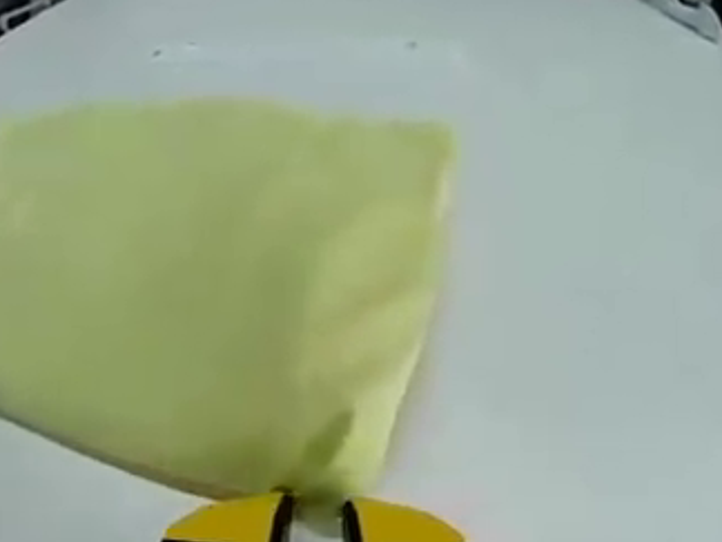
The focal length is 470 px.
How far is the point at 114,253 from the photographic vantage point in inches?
7.08

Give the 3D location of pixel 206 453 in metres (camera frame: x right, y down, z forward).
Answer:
(-0.045, 0.055, 0.126)

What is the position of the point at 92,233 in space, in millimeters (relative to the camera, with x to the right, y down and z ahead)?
(-122, -18, 190)

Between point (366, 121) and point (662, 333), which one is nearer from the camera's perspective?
point (662, 333)

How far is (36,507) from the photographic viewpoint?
110 millimetres

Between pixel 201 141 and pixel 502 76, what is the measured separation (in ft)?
0.746

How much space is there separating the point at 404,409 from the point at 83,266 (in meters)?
0.143

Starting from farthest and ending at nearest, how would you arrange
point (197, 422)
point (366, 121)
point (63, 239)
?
point (366, 121), point (63, 239), point (197, 422)

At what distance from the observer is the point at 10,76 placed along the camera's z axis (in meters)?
0.396

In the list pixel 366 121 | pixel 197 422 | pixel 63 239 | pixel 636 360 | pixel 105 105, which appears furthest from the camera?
pixel 105 105

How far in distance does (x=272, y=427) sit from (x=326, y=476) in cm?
2.2

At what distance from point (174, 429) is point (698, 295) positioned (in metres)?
0.226

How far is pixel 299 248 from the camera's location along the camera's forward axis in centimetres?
17.7

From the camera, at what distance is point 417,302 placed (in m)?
0.160

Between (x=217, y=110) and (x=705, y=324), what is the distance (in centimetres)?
29.0

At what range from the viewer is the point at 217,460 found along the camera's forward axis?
125mm

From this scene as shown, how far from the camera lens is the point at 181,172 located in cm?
22.0

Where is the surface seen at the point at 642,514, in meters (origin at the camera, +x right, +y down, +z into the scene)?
(0.094, 0.076, 0.116)

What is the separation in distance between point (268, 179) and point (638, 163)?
0.729ft

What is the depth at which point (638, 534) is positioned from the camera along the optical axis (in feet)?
0.367

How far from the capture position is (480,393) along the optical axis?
0.487ft

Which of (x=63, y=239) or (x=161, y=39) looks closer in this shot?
(x=63, y=239)

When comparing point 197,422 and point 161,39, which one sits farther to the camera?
point 161,39
